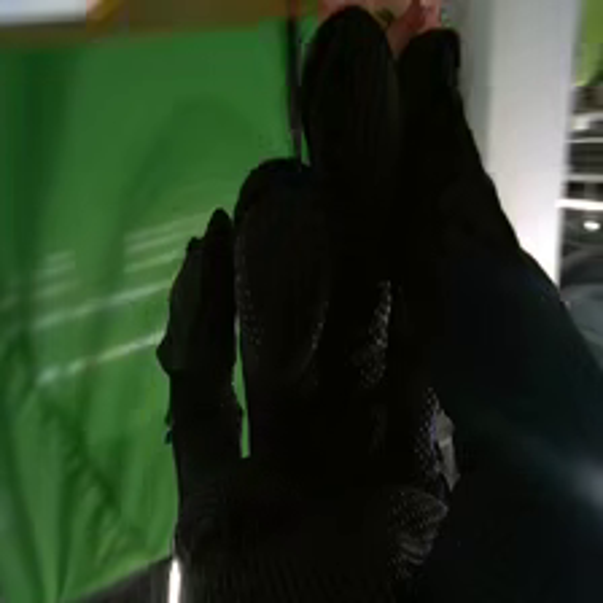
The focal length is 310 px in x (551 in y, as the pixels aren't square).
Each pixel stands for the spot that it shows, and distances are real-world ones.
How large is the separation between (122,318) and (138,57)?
54.7 cm

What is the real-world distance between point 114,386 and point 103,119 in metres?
0.57

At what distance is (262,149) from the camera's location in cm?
127.1

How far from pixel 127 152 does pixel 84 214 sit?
0.632ft

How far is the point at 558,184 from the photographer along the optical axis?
260.2 cm

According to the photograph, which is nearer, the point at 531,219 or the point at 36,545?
the point at 36,545

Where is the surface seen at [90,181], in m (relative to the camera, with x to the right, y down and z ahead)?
(-0.756, -0.233, 1.063)

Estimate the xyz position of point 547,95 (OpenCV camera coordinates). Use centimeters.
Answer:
(190.5, -89.8, 236.0)

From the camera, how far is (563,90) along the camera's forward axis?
7.732 feet

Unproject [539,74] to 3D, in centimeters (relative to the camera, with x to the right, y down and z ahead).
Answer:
(179.9, -97.0, 230.5)

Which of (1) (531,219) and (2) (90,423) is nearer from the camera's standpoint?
(2) (90,423)

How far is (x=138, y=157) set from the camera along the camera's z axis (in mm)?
1112

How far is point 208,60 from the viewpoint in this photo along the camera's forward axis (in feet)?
3.76

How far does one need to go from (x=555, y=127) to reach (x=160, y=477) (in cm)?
315.3

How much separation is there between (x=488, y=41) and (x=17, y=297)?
2.86m

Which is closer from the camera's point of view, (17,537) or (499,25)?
(17,537)

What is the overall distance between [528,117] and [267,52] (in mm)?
2266

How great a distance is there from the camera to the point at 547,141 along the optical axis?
247.2 centimetres

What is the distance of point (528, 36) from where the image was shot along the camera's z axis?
2.22 meters

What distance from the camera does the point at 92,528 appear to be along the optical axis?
1.22 meters

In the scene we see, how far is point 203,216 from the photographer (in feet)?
4.05
